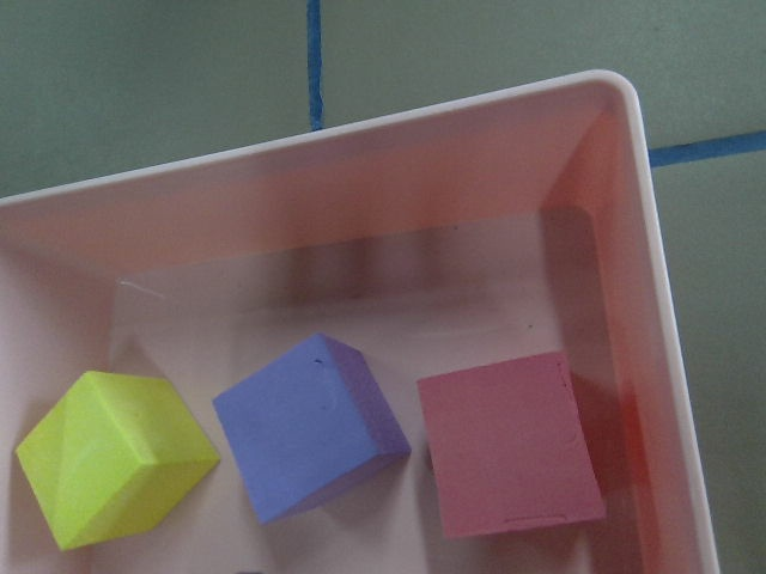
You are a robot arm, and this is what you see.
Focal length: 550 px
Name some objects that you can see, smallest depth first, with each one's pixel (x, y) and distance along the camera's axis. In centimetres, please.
red cube: [509, 452]; 21.6 cm
blue cube: [315, 423]; 24.0 cm
yellow cube: [116, 452]; 26.9 cm
pink plastic bin: [490, 227]; 30.2 cm

